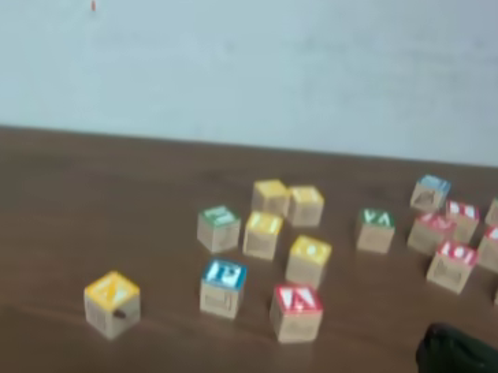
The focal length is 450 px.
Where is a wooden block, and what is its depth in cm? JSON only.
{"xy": [114, 293], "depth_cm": 32.1}
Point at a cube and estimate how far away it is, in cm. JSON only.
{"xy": [223, 279], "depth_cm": 33.8}
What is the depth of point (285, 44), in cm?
56.2
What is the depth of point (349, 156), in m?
0.619
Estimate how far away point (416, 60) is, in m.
0.557
